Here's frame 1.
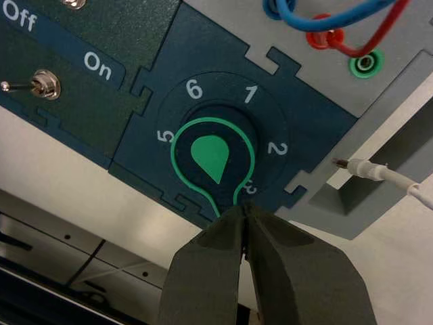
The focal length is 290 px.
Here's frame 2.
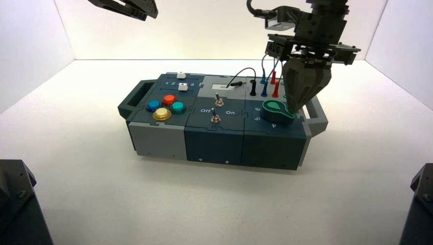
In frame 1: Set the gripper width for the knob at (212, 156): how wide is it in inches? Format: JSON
{"result_in": 1.8}
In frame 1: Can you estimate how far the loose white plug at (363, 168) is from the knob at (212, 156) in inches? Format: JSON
{"result_in": 2.7}
